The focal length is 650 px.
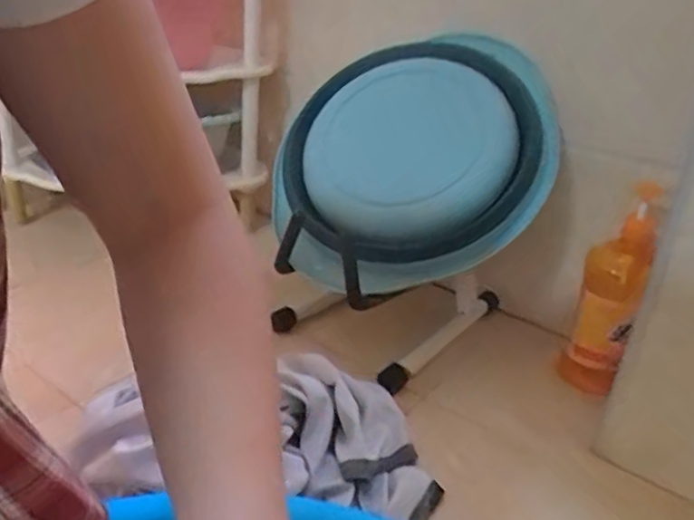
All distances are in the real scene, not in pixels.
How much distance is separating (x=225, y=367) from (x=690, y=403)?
1.897ft

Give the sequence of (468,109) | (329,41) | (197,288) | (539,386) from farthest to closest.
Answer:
(329,41) > (539,386) > (468,109) > (197,288)

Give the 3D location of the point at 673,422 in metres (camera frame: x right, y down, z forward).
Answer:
(0.354, 0.176, 0.702)

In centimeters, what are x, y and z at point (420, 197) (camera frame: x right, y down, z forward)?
(9.6, -8.1, 84.3)

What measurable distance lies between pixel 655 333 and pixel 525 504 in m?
0.22

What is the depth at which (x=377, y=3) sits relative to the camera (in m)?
0.96

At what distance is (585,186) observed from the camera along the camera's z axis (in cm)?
84.5

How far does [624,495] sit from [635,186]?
36.8 centimetres

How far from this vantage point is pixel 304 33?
1.08 metres

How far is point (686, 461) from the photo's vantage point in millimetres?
706

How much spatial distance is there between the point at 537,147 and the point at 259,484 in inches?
23.69

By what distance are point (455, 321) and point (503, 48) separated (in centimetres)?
40.2

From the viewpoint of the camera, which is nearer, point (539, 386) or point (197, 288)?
point (197, 288)

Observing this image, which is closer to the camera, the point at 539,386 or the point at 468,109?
the point at 468,109

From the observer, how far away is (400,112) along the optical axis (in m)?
0.85

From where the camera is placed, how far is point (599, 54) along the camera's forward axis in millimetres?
943

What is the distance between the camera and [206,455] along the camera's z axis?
283 millimetres

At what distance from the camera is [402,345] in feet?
3.40

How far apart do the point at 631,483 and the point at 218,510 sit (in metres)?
0.59

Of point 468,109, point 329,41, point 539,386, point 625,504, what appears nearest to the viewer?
point 625,504

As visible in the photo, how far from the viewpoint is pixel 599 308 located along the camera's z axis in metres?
0.82

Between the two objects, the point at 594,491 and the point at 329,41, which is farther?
the point at 329,41

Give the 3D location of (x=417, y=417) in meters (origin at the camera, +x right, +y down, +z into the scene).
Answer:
(0.085, 0.190, 0.783)
